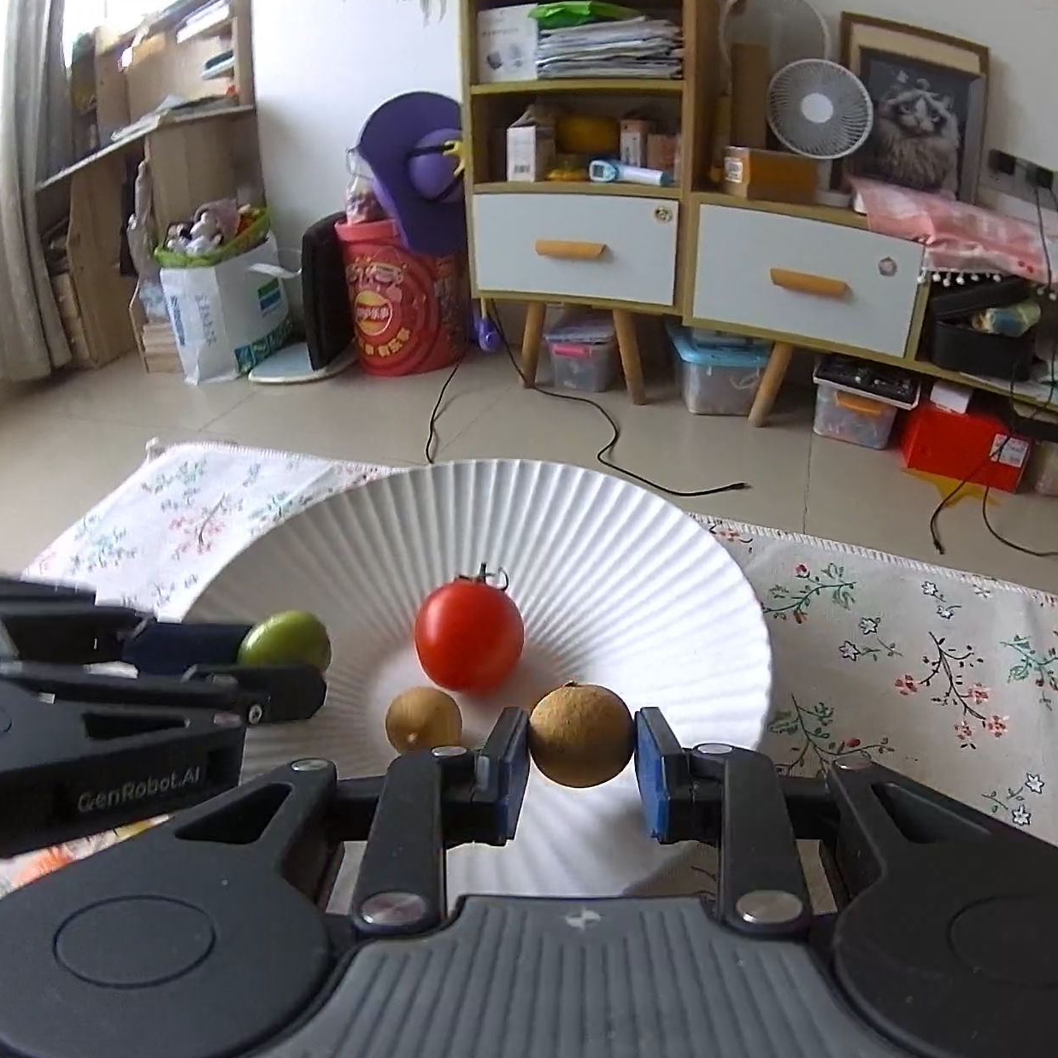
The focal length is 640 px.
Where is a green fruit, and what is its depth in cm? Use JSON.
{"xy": [288, 636], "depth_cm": 19.2}
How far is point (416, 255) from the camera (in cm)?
112.1
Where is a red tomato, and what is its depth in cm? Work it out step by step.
Location: (468, 628)
Edges: (442, 586), (496, 688)
Apparent size = √((496 - 442)² + (688 - 586)²) = 115 px
True size ≈ 4.0 cm
Depth = focal length × true size / apparent size = 640 × 4.0 / 115 = 22.3 cm
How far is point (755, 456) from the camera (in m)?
1.022
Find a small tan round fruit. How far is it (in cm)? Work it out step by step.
Location: (578, 725)
Edges: (581, 684), (581, 787)
Apparent size = 787 - 684 = 103 px
True size ≈ 2.2 cm
Depth = focal length × true size / apparent size = 640 × 2.2 / 103 = 13.7 cm
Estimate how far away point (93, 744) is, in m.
0.090
